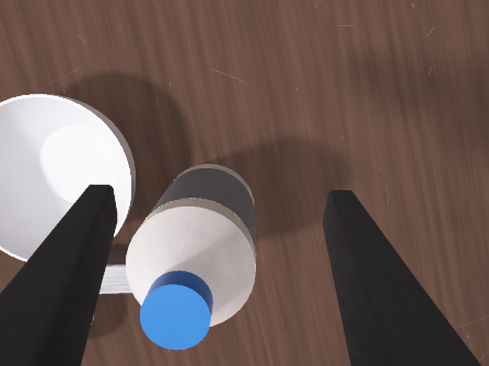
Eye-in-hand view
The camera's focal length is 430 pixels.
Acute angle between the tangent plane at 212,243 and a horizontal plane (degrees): 55
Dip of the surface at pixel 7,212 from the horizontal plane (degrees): 70
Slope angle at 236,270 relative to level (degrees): 55
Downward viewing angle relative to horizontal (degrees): 75
